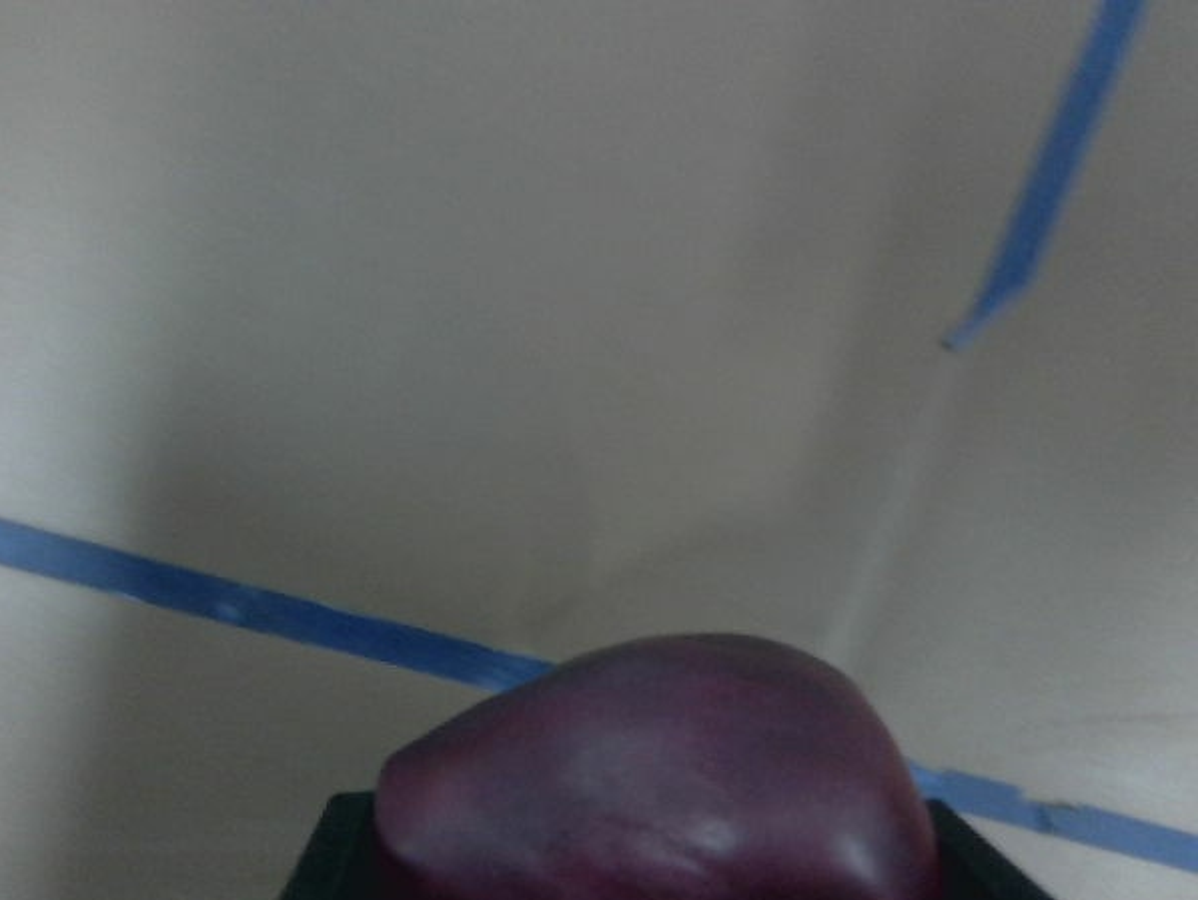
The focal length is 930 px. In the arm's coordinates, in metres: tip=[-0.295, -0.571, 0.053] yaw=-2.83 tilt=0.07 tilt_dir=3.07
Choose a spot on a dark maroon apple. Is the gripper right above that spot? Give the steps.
Dark maroon apple: at (688, 796)
Where the gripper would land: (634, 818)
Offset right in the picture ≈ 0.005 m
Offset up in the picture ≈ 0.017 m
Picture right, in the arm's axes = (cos(yaw), sin(yaw)) = (cos(-2.83), sin(-2.83)) = (-0.952, -0.307)
Picture up, in the arm's axes = (-sin(yaw), cos(yaw)) = (0.307, -0.952)
Move = offset right × picture right + offset up × picture up = 0.005 × (-0.952, -0.307) + 0.017 × (0.307, -0.952) = (0.000, -0.018) m
Target = tip + move = (-0.295, -0.571) + (0.000, -0.018) = (-0.295, -0.589) m
Distance to move = √(0.000² + (-0.018)²) = 0.018 m
Lined up (within 0.02 m)? 0.018 < 0.02, so yes
